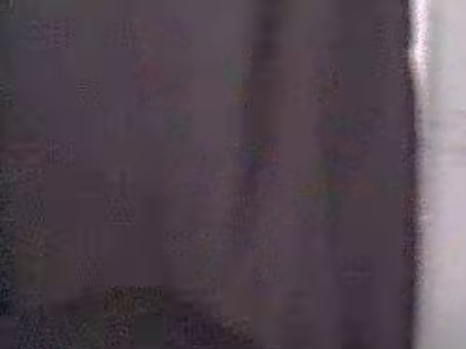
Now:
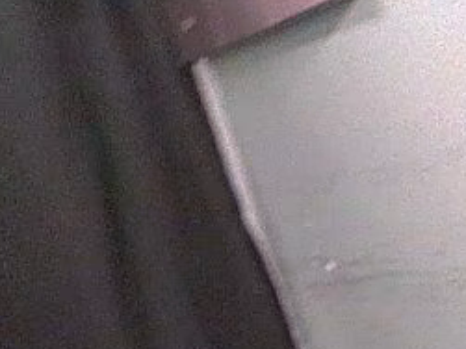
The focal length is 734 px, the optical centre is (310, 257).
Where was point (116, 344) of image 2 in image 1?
[227, 143]
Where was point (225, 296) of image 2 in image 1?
[359, 130]
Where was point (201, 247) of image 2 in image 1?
[351, 68]
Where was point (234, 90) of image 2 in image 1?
out of view
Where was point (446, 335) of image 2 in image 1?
out of view
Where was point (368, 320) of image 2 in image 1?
out of view
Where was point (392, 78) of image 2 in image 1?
out of view
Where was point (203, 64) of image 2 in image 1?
out of view
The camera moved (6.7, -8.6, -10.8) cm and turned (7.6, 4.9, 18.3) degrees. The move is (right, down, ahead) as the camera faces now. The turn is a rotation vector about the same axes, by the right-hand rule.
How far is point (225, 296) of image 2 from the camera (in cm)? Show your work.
Same point in image 1: (359, 130)
Lens distortion: small
Without the rotation = (359, 130) rotated by (-7.6, -4.9, -18.3) degrees = (270, 228)
Disparity in y = 228 - 296 = -68 px
Pixels from centre = 228 - 257 = -29 px
Depth = (focal length × move down - pixels from centre × move ahead) / disparity = (734 × (-8.6) - (-29) × (-10.8)) / (-68) = (-6312.4 - 313.2) / (-68) = -6625.6 / (-68) = 97.4 cm
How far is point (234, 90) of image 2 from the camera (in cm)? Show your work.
Same point in image 1: out of view, so can't triangulate
Depth by eye ≈ 93.8 cm
